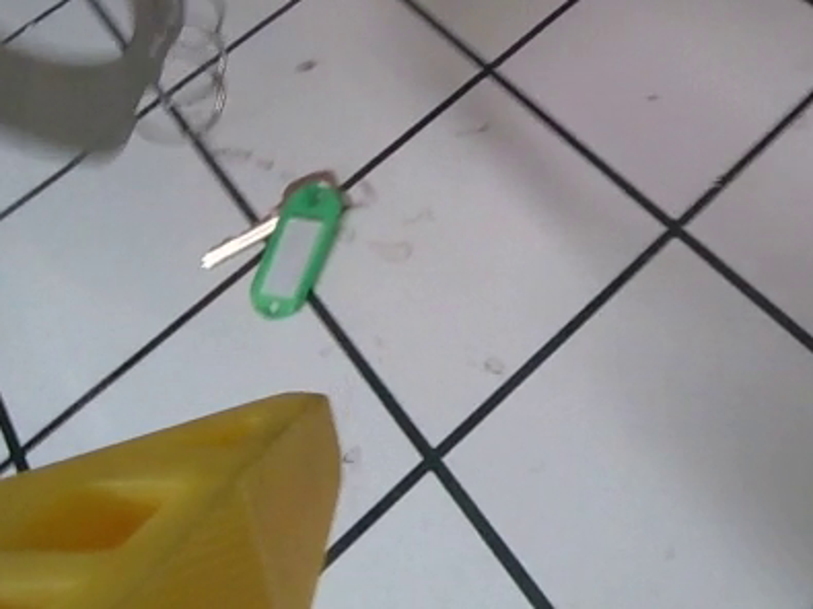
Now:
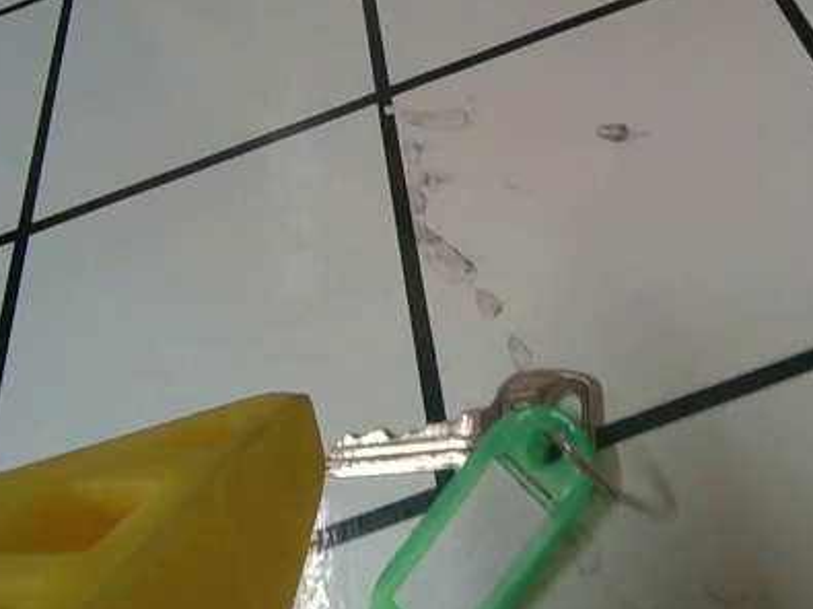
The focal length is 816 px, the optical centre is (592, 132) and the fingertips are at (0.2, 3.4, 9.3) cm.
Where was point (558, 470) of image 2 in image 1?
[321, 206]
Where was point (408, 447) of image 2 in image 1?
[244, 238]
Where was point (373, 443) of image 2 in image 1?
[225, 246]
